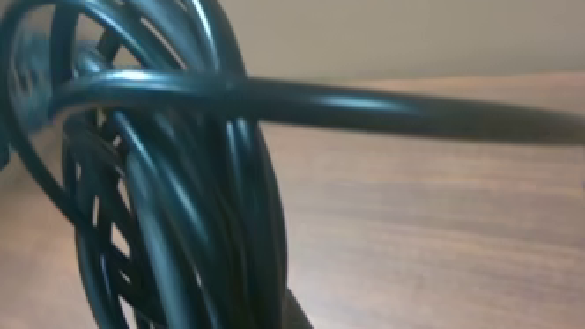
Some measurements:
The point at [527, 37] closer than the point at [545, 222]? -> No.
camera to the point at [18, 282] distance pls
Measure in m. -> 0.741
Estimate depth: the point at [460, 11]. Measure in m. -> 0.648
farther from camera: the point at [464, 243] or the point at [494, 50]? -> point at [494, 50]
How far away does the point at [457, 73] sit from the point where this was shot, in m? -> 0.710
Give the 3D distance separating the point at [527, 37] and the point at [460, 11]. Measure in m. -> 0.076
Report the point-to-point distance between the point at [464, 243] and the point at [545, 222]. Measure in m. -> 0.066
